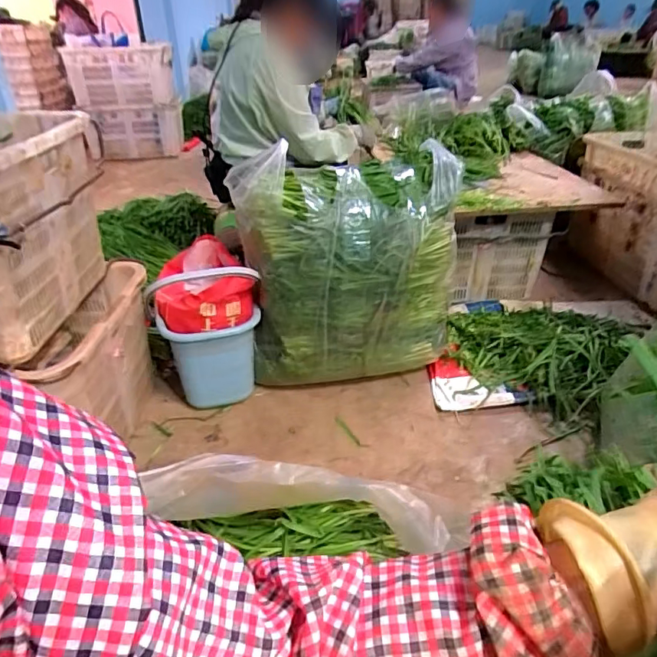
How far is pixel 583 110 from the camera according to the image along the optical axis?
1.71 m

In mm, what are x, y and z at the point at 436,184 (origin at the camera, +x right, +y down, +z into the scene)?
(239, -319, 1128)

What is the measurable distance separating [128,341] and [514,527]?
3.584ft

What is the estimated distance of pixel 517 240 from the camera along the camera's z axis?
1523 millimetres

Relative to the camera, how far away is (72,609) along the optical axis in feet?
0.61

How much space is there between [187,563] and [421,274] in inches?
40.72

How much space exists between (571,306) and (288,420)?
0.97 metres

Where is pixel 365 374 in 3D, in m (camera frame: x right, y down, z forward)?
(0.100, 0.125, 1.365)

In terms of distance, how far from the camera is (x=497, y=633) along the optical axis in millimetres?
235

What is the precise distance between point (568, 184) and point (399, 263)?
66.7 centimetres

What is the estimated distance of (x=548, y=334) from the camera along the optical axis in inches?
54.89

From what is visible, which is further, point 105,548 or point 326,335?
point 326,335

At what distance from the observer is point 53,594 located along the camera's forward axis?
0.603 ft

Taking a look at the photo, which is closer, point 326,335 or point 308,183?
point 308,183

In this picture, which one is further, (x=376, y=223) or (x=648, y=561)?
(x=376, y=223)

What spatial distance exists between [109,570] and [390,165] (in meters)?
1.10

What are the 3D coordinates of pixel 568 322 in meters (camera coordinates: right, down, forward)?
(0.693, -0.017, 1.465)

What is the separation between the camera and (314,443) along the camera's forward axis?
1221mm

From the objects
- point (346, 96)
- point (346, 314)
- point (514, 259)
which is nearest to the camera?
point (346, 314)

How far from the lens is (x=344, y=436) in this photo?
1.24 m

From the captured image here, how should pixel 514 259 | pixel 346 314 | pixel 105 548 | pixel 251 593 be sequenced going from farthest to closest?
pixel 514 259 → pixel 346 314 → pixel 251 593 → pixel 105 548

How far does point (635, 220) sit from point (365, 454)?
1175 millimetres

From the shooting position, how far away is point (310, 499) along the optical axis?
742 millimetres
